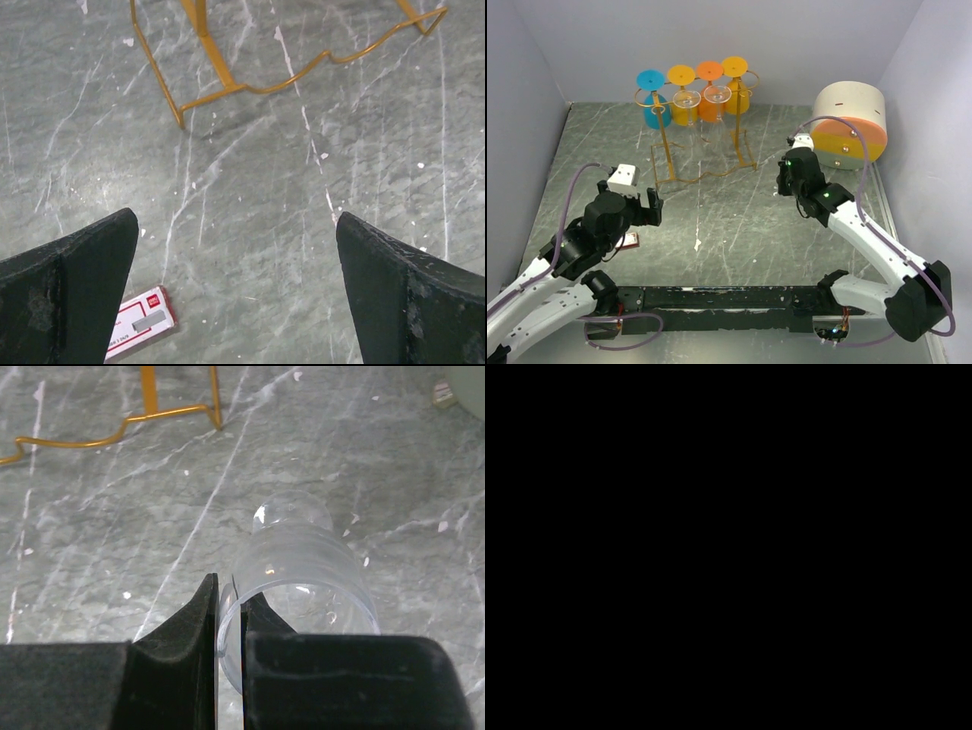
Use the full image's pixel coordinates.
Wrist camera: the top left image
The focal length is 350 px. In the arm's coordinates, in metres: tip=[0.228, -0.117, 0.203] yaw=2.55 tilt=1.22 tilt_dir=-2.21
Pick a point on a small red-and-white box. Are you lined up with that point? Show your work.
Small red-and-white box: pixel (144, 322)
Spot straight below the gripper: (219, 258)
Gap right in the picture ≈ -0.062 m
Gap up in the picture ≈ -0.058 m
Picture right, in the arm's axes = (cos(yaw), sin(yaw)) = (cos(2.55), sin(2.55)) = (-0.830, 0.558)
Picture up, in the arm's axes = (-sin(yaw), cos(yaw)) = (-0.558, -0.830)
Move = gap right · picture right + gap up · picture up = -0.062 · (-0.830, 0.558) + (-0.058) · (-0.558, -0.830) = (0.084, 0.014) m
Target = tip + move = (0.228, -0.117) + (0.084, 0.014) = (0.312, -0.103) m
Distance to move = √(0.084² + 0.014²) = 0.085 m
Lined up (within 0.02 m)? 0.085 ≥ 0.02, so no
